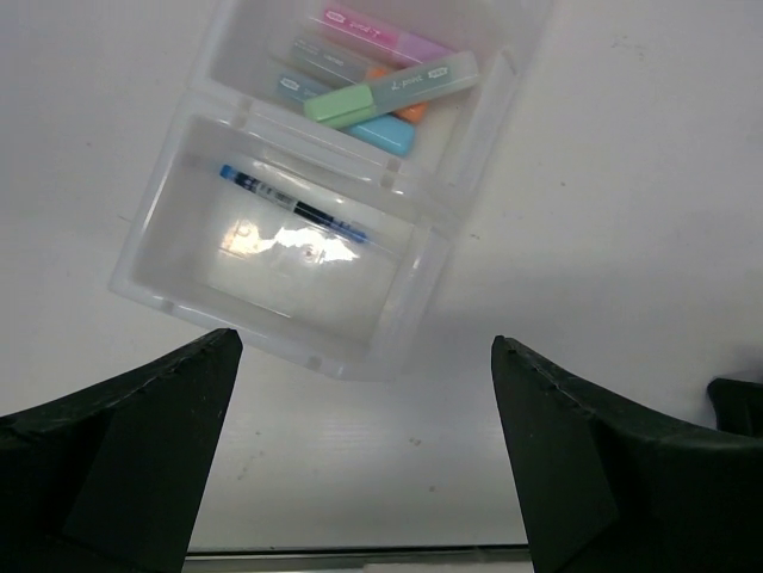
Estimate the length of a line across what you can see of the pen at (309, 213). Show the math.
Physical span ≈ 11.3 cm
Edges: (221, 170), (367, 242)
Span in pixels = √((367 - 221)² + (242 - 170)²) = 163 px
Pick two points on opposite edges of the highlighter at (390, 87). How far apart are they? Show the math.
Physical span ≈ 2.1 cm
Edges: (387, 76), (397, 108)
Span in pixels = √((397 - 387)² + (108 - 76)²) = 34 px
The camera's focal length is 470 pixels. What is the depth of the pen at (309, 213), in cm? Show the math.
Distance from the camera = focal length · physical span / span in pixels = 470 · 11.3 / 163 = 32.6 cm
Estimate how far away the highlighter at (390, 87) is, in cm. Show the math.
Distance from the camera = focal length · physical span / span in pixels = 470 · 2.1 / 34 = 29.0 cm
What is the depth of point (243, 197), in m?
0.332
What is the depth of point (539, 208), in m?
0.348
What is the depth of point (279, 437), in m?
0.346
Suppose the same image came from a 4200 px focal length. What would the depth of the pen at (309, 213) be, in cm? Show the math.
Distance from the camera = focal length · physical span / span in pixels = 4200 · 11.3 / 163 = 291.2 cm
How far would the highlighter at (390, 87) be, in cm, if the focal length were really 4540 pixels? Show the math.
Distance from the camera = focal length · physical span / span in pixels = 4540 · 2.1 / 34 = 280.4 cm
